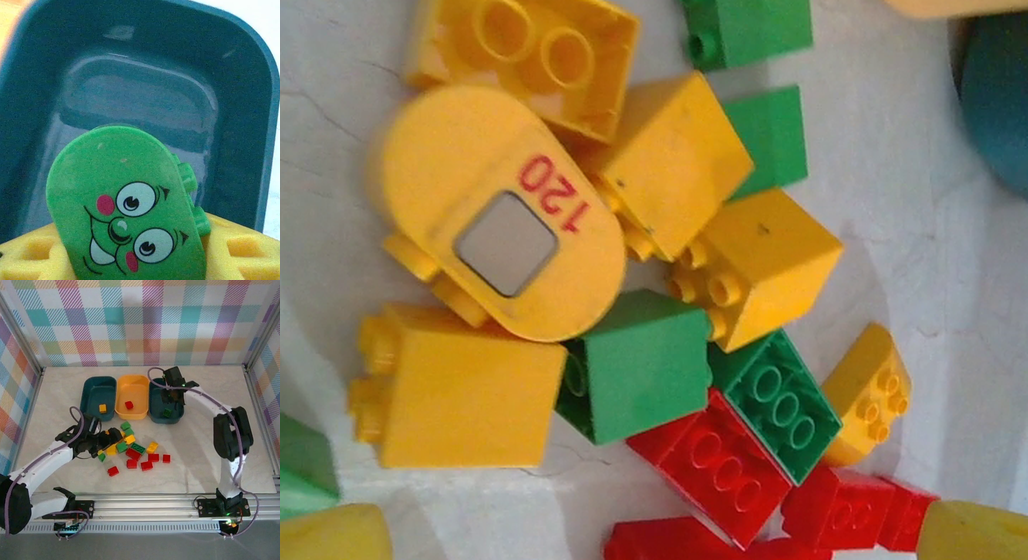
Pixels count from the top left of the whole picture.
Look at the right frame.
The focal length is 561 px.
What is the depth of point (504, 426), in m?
0.133
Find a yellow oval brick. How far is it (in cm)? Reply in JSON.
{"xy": [501, 214], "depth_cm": 12.1}
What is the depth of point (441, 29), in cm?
11.6
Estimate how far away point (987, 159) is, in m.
0.262
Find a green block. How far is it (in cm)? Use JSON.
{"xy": [636, 365], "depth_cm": 15.1}
